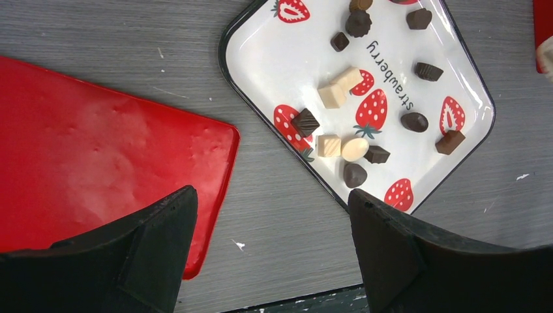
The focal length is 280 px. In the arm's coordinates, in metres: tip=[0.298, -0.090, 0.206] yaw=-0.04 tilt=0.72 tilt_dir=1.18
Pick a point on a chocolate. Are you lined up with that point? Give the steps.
Chocolate: pixel (304, 122)
Going straight down, the gripper lands at: (227, 142)
Error right in the picture ≈ 0.088 m
Error up in the picture ≈ 0.023 m
Picture right, in the arm's axes = (cos(yaw), sin(yaw)) = (cos(-0.04), sin(-0.04)) = (0.999, -0.040)
Picture up, in the arm's axes = (-sin(yaw), cos(yaw)) = (0.040, 0.999)
Move = error right · picture right + error up · picture up = 0.088 · (0.999, -0.040) + 0.023 · (0.040, 0.999) = (0.089, 0.019) m
Goal = tip + move = (0.298, -0.090) + (0.089, 0.019) = (0.387, -0.071) m
Length of the move = √(0.089² + 0.019²) = 0.091 m
Lined up (within 0.02 m)? 0.091 ≥ 0.02, so no
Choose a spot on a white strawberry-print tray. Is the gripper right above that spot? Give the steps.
White strawberry-print tray: pixel (281, 61)
Going straight down, the gripper lands at: (227, 142)
Error right in the picture ≈ 0.063 m
Error up in the picture ≈ 0.091 m
Picture right, in the arm's axes = (cos(yaw), sin(yaw)) = (cos(-0.04), sin(-0.04)) = (0.999, -0.040)
Picture up, in the arm's axes = (-sin(yaw), cos(yaw)) = (0.040, 0.999)
Move = error right · picture right + error up · picture up = 0.063 · (0.999, -0.040) + 0.091 · (0.040, 0.999) = (0.067, 0.088) m
Goal = tip + move = (0.298, -0.090) + (0.067, 0.088) = (0.365, -0.002) m
Length of the move = √(0.067² + 0.088²) = 0.111 m
Lined up (within 0.02 m)? 0.111 ≥ 0.02, so no
